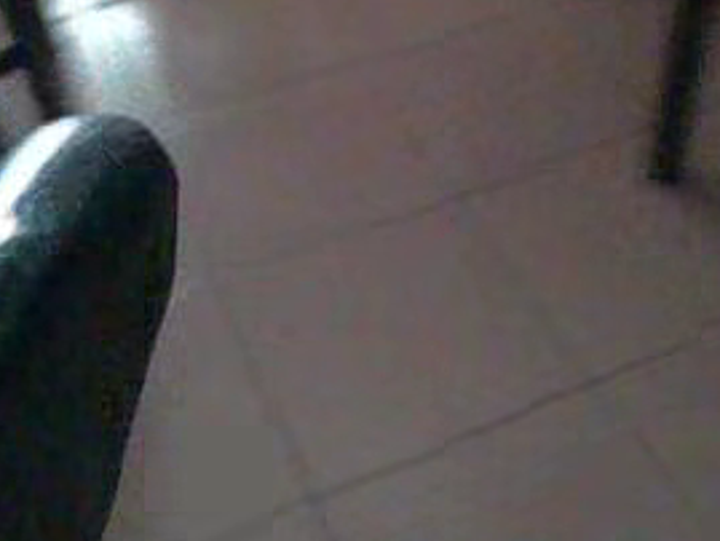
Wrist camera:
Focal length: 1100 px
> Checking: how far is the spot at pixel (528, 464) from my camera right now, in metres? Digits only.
0.944
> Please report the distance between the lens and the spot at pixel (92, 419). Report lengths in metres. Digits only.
0.086
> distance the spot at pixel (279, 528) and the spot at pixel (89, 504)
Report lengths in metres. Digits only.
0.860
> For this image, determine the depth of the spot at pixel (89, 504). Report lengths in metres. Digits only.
0.089
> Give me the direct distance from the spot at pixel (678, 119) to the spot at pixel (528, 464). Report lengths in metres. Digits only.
0.394
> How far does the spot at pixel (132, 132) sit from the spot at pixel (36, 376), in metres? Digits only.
0.029
